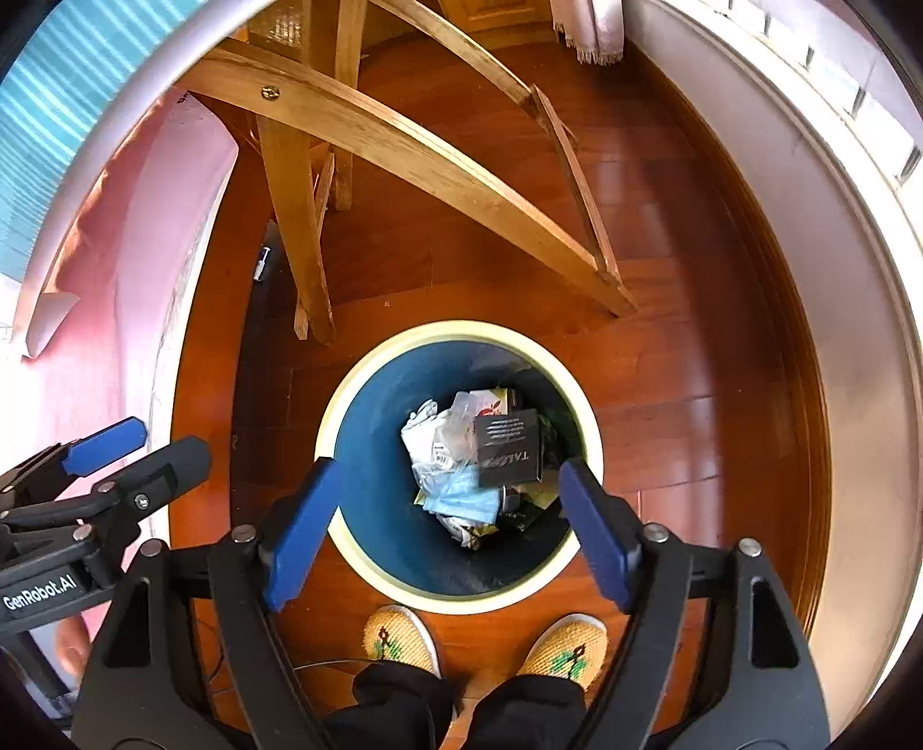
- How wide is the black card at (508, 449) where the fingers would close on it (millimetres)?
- I'd say 74 millimetres.
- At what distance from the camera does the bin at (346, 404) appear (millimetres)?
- Depth: 298 millimetres.
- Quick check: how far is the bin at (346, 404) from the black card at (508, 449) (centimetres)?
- That's roughly 18.5 centimetres.
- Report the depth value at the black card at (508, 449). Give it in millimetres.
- 383 millimetres.
